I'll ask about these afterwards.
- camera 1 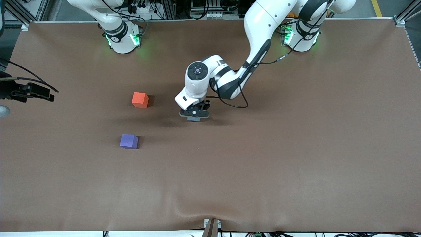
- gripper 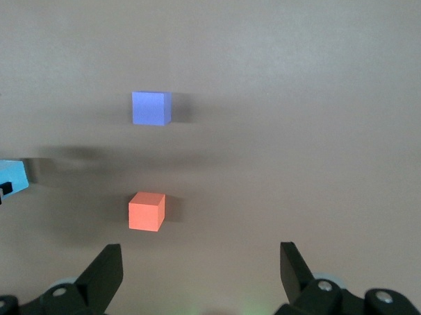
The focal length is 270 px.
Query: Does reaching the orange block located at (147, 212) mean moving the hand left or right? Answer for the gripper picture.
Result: left
